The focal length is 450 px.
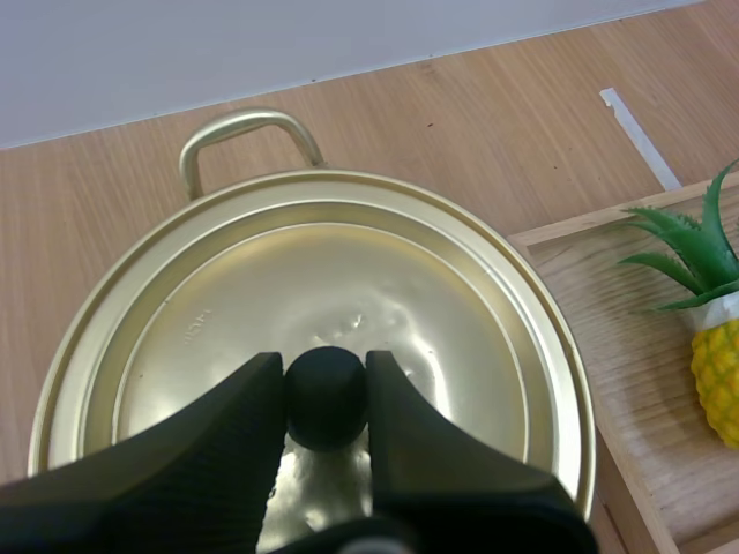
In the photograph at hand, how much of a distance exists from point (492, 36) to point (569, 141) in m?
0.09

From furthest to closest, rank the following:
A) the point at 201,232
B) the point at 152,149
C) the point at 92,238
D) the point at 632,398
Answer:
the point at 152,149, the point at 92,238, the point at 632,398, the point at 201,232

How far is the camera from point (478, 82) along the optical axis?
30.0cm

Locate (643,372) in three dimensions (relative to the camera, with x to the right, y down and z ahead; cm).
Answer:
(13.2, 4.8, 22.0)

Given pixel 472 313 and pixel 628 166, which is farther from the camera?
pixel 628 166

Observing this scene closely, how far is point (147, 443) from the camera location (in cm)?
7.3

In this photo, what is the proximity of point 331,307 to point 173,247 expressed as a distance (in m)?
0.06

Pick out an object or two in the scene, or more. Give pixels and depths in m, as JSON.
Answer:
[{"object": "pineapple", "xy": [722, 369], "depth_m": 0.184}]

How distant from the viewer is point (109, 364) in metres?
0.15

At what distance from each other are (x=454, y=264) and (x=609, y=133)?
0.19 meters

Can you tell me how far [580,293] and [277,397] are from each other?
0.583ft

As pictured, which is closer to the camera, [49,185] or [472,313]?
[472,313]

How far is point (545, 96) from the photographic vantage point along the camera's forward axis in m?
0.30

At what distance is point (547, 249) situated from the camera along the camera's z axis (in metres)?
0.24

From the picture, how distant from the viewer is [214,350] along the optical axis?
150 millimetres

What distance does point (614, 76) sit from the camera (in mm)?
311

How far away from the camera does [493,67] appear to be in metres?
0.31

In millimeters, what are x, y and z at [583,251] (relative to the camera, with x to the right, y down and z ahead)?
(113, -13, 245)
